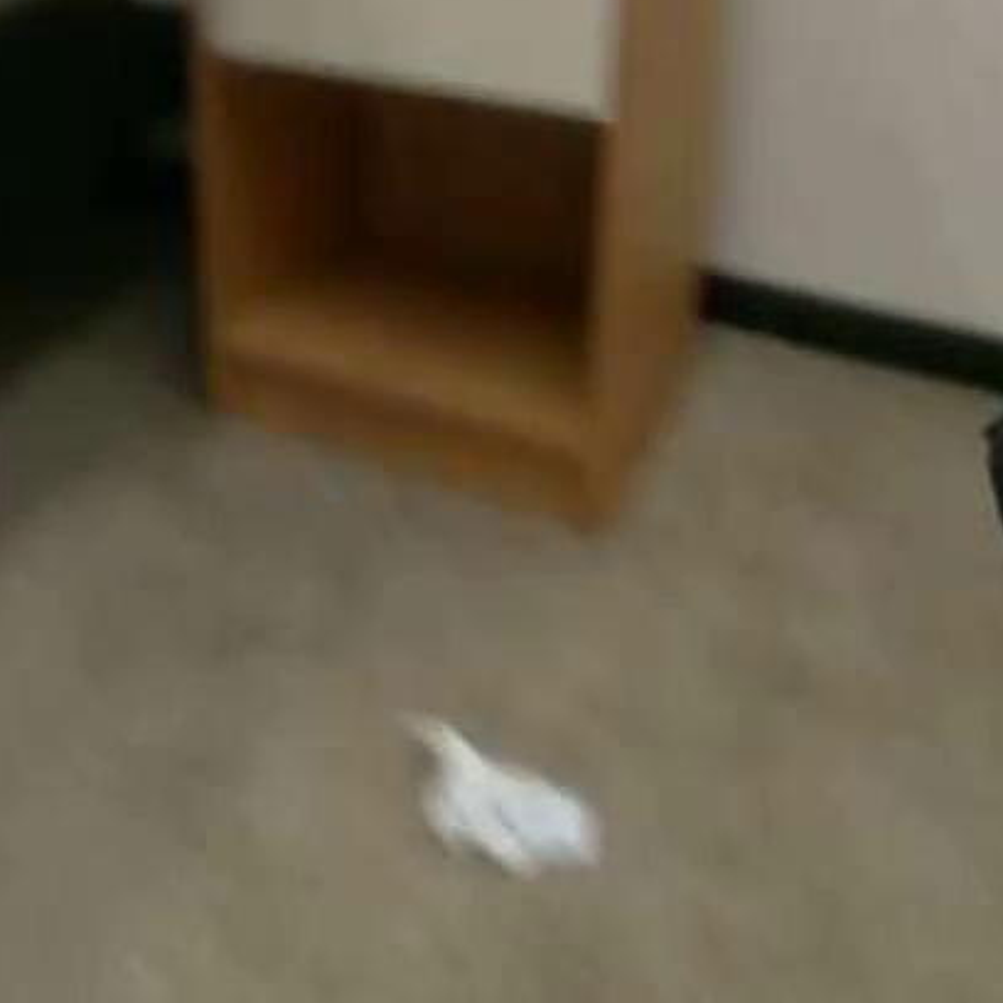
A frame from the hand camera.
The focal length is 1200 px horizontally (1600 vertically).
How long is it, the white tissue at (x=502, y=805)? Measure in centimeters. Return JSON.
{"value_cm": 11.8}

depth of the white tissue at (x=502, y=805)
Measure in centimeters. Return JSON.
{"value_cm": 77.0}

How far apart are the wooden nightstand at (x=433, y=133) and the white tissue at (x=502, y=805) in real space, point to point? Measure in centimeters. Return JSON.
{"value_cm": 67.8}

